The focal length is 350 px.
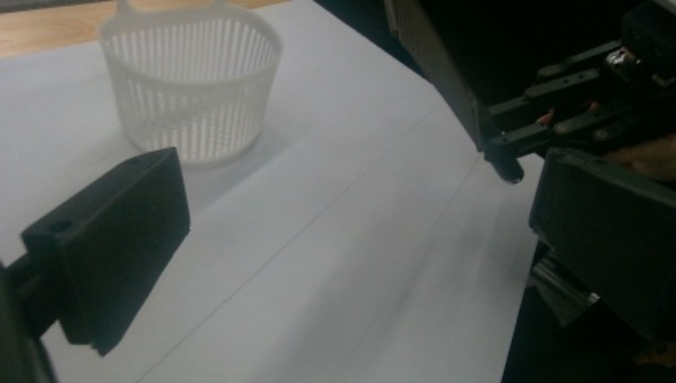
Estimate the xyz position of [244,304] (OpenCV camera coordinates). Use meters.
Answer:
(-0.066, 0.080, 0.246)

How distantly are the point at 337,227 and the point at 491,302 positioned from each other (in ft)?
0.529

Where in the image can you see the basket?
(192, 78)

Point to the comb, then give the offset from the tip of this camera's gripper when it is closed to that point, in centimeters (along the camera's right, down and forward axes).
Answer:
(447, 72), offset (5.5, -6.1, 8.1)

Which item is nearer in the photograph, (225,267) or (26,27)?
(225,267)

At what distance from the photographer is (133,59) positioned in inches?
10.87

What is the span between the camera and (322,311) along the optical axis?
0.261 metres

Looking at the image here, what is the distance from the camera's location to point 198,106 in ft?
0.813

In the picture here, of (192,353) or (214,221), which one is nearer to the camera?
(192,353)

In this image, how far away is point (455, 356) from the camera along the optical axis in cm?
27.5

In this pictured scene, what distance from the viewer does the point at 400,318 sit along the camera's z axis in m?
0.280

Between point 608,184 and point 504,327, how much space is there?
0.288 m

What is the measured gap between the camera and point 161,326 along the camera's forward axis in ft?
0.719

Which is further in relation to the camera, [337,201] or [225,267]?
[337,201]

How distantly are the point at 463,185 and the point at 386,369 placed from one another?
24.5cm

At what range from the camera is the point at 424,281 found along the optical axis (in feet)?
1.018

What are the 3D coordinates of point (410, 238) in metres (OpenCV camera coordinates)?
(0.070, 0.045, 0.337)

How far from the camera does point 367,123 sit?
0.432m

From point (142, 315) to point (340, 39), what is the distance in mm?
477
